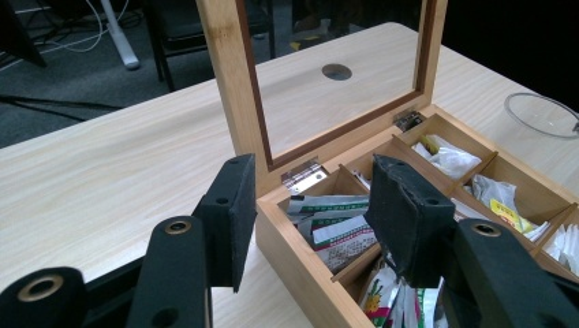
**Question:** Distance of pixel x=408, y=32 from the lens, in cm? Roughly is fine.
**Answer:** Maybe 27 cm.

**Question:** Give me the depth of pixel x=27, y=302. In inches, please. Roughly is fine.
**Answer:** Depth: 2 in.

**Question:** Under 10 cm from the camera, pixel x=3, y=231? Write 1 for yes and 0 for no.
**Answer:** 0

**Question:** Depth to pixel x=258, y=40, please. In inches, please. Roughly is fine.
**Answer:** Around 7 in.

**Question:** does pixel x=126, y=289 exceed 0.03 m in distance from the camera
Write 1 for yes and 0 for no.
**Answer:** 1

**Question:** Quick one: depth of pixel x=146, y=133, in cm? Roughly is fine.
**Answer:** The depth is 37 cm.

